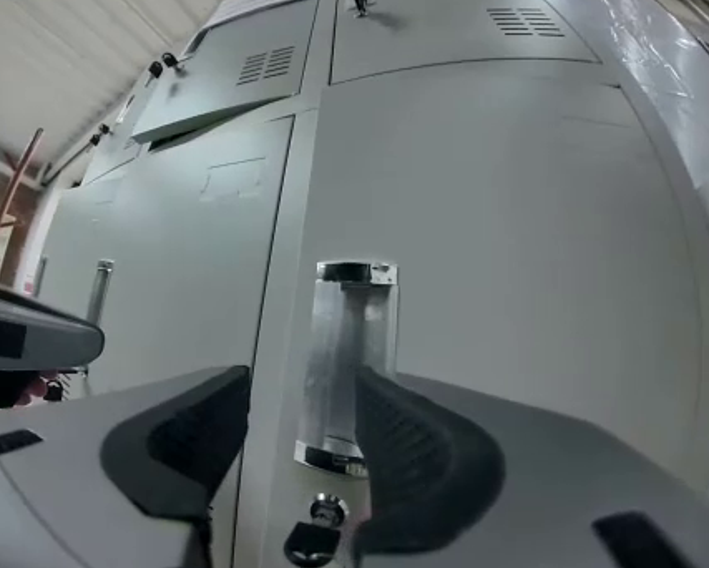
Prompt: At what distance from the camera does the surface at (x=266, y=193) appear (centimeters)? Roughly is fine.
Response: Approx. 18cm.

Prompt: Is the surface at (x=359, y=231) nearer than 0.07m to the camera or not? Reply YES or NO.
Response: NO.

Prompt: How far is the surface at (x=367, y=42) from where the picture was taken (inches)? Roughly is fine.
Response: Approx. 8in.

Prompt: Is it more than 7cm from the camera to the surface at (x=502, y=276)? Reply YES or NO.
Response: YES.

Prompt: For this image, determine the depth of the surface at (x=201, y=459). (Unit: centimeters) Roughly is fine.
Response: Approx. 6cm.

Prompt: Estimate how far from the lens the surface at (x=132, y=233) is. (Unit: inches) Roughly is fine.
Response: Approx. 8in.

